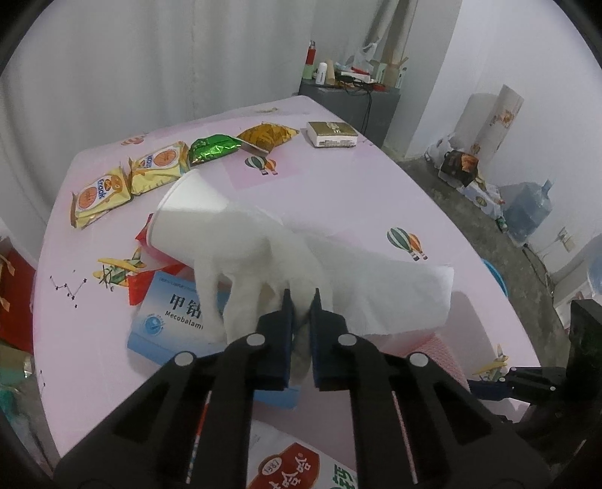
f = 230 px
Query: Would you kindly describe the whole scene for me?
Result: A black gripper reaches over a pale pink table that holds shiny snack packets, a blue and white box, crumpled white material and a small box near the far edge. Behind the table are a white curtain, a grey cabinet with assorted items on it, and a white wall. A clear blue-tinted water bottle stands on the floor to the right.
Query: distance camera the blue medicine box located at (169, 320)
Give it in m. Just the number.
Result: 0.141
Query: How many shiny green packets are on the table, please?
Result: Just one
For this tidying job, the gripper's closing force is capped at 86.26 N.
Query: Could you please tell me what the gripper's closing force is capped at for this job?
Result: The gripper's closing force is capped at 86.26 N.
Query: please estimate depth for the yellow wrapper located at (269, 135)
Give it in m. Just the number.
Result: 0.307
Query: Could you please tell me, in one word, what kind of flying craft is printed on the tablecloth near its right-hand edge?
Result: Balloons
